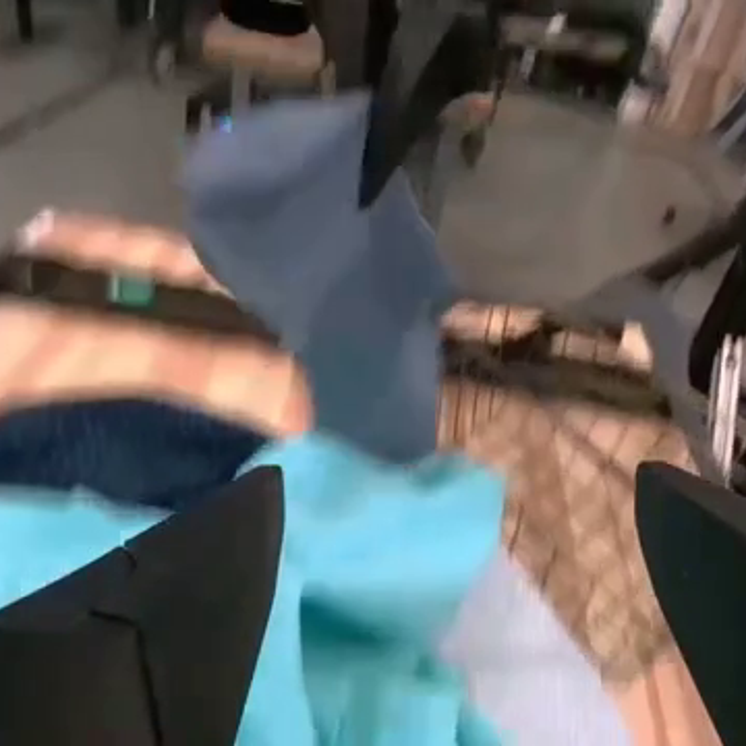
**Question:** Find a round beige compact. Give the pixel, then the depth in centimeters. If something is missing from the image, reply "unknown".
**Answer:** unknown

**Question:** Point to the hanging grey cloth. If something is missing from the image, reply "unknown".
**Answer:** [340, 291]

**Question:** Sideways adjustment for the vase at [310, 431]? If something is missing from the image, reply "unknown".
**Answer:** unknown

